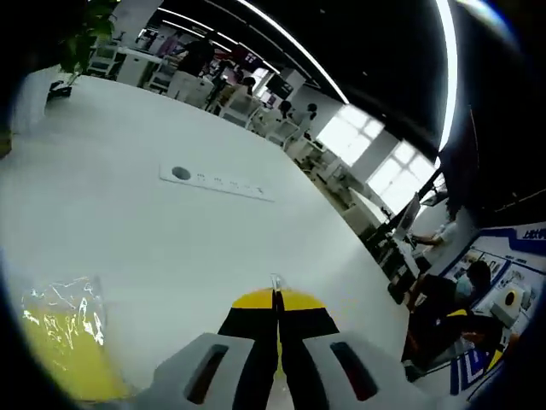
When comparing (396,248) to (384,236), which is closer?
(396,248)

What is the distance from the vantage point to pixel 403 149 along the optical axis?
385.4 centimetres

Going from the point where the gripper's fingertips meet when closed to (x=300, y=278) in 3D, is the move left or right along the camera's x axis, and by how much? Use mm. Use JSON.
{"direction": "right", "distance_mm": 47}

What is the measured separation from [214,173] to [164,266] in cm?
26.2

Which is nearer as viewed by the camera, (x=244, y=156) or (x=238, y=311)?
(x=238, y=311)

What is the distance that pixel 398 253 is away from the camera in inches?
25.82

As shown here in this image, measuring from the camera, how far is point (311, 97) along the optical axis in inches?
225.12

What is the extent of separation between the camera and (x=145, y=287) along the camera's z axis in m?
0.14

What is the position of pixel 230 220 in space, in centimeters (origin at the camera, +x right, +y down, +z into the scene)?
(-8.0, 2.8, 31.1)

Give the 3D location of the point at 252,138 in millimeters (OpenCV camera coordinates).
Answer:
(-120, -330, 857)

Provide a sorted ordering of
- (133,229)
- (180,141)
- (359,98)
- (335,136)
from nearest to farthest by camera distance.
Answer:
1. (133,229)
2. (180,141)
3. (359,98)
4. (335,136)

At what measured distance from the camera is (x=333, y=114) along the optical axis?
5.19m

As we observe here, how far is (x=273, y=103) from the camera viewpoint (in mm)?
3393

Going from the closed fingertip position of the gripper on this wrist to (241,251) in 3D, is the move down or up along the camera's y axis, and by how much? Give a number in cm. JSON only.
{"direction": "down", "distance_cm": 2.2}

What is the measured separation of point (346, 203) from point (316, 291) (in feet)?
15.39

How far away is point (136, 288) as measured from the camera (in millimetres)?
127

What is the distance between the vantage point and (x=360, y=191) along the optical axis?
445.0cm

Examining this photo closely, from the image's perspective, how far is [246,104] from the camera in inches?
87.34

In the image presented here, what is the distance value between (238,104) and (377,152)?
156.84 inches

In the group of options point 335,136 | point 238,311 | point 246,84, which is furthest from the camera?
point 335,136

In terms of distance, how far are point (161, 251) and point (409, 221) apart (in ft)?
3.50

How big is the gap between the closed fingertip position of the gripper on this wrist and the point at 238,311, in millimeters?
50

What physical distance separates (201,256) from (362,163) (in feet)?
17.08

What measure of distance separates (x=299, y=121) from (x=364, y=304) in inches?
136.10

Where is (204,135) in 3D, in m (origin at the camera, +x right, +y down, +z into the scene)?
(-0.232, -0.225, 0.522)

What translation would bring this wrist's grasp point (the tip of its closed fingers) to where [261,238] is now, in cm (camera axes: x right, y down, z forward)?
(-2.4, 1.1, 20.2)

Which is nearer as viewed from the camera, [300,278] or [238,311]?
[238,311]
